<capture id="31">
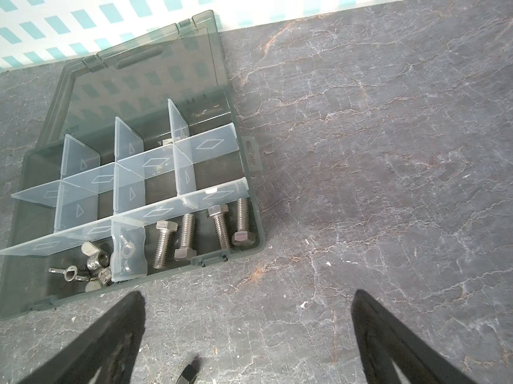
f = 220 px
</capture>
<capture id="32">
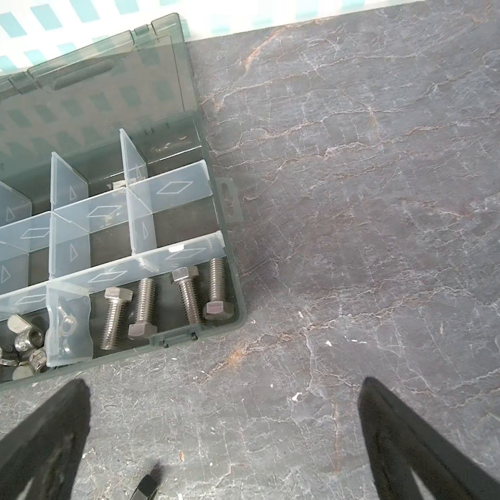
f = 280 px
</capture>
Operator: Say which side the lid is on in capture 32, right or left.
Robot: Left.
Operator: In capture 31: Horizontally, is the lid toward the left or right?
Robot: Left.
